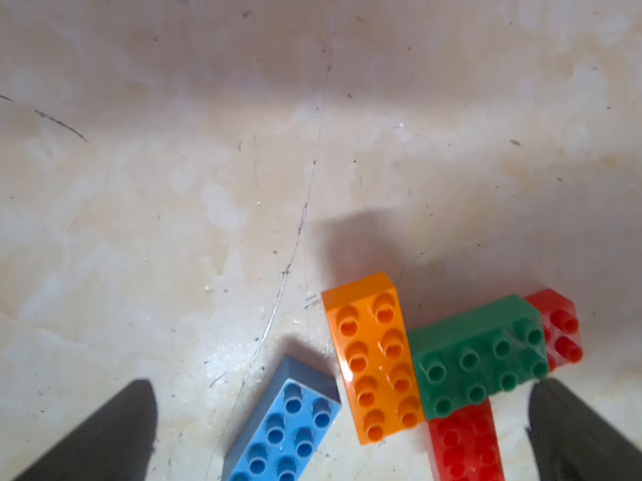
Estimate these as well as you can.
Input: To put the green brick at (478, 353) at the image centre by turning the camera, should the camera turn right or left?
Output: Right
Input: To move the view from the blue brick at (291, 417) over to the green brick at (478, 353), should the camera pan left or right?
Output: Right
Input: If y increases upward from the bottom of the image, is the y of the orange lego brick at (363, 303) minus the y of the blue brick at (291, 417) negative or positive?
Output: Positive
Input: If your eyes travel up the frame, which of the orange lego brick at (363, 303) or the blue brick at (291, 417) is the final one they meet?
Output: The orange lego brick
